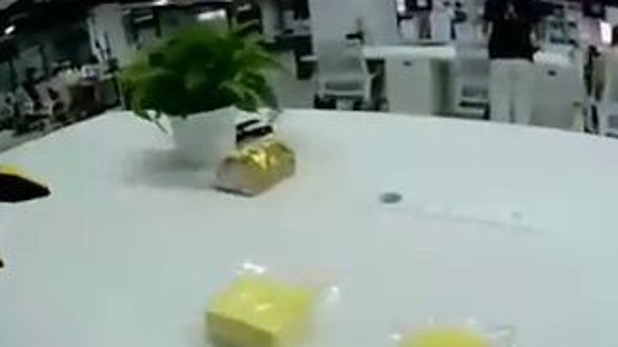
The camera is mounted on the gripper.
Were the potted plant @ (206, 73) exchanged with an item placed at the very middle of the picture, in which direction, left or right, would the potted plant be carried?
Answer:
right
If the camera rolled a full turn around its lens axis, which side of the image would the potted plant be on, right or left?
Answer:
left
After turning the picture upside down, would the gold-wrapped packet @ (252, 168) end up nearer the bottom edge than the potted plant?
Answer:
no
Using screen coordinates where y increases downward, is the dy needed to move a cursor from the potted plant to the gold-wrapped packet @ (252, 168) positive or negative?
Answer:
positive
